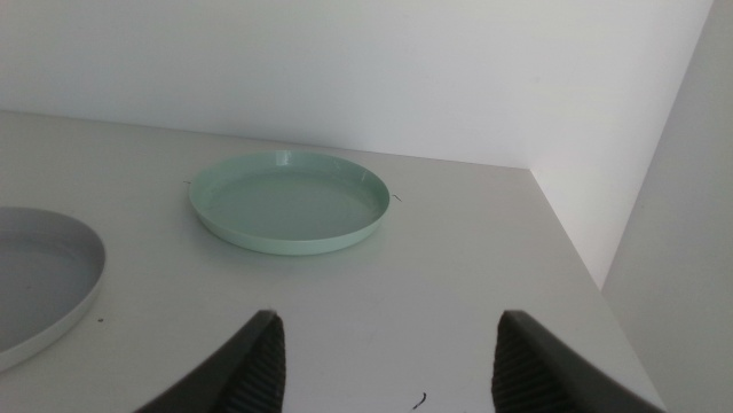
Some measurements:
the side wall at (676, 207) depth from viewpoint:
585 mm
greater camera distance (the mint green bowl at (290, 203), the surface at (616, 207)):
the surface at (616, 207)
viewer distance to the surface at (719, 184):
518 mm
the surface at (410, 308) depth value:
380 mm
sensor-to-surface at (325, 231) distance:
458 mm
farther from camera (the surface at (464, 316) vs the surface at (394, 179)):
the surface at (394, 179)
